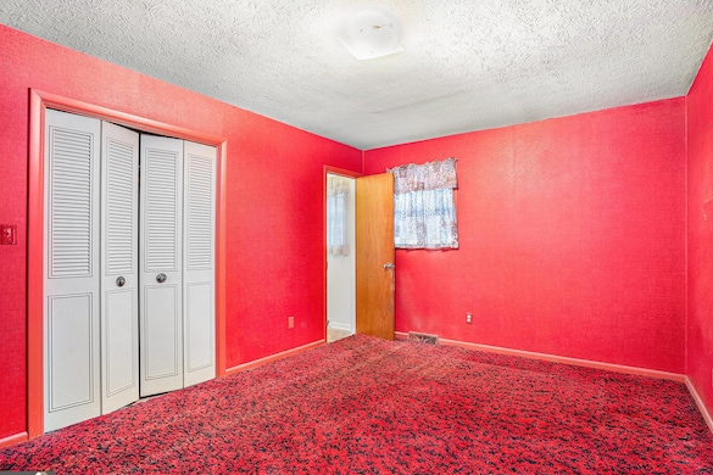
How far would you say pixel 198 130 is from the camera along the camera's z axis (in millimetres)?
3146

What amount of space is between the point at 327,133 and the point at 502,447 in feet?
11.4

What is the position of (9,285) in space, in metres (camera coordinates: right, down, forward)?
(-1.96, 0.27, 2.17)

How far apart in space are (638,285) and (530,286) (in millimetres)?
901

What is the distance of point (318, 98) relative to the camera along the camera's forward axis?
3.21m

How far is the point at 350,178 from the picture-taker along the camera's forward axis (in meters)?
5.05

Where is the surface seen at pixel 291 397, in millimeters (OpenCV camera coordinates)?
(-457, 1143, 2672)

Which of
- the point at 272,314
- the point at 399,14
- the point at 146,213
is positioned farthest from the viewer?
the point at 272,314

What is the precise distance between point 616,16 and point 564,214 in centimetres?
201

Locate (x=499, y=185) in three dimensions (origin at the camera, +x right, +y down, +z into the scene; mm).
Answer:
(1557, -564, 4006)

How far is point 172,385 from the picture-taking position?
305 cm

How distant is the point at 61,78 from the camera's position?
7.88 ft

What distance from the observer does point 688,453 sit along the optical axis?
6.41 ft

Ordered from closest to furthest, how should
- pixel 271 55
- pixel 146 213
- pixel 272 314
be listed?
pixel 271 55, pixel 146 213, pixel 272 314

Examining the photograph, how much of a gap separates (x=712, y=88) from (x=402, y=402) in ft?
9.24

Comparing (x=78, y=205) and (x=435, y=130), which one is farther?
(x=435, y=130)

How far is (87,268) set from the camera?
8.39 ft

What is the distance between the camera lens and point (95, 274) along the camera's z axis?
260 centimetres

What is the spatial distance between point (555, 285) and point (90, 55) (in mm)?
4248

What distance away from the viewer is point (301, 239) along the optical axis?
4119mm

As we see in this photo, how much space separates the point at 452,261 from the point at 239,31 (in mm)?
3150

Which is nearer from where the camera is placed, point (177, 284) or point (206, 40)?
point (206, 40)

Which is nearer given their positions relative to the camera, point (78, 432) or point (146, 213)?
point (78, 432)
